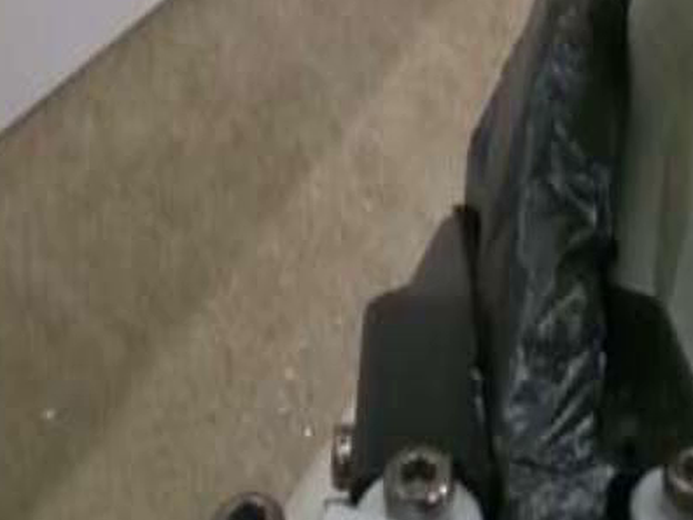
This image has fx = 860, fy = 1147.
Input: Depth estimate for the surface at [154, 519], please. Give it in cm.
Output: 46.7
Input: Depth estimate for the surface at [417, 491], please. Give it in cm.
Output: 8.9
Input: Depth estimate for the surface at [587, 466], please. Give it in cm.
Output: 9.4
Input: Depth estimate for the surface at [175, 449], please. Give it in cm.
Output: 48.7
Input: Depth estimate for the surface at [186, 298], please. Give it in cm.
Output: 52.8
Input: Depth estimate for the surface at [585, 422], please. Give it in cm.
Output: 9.7
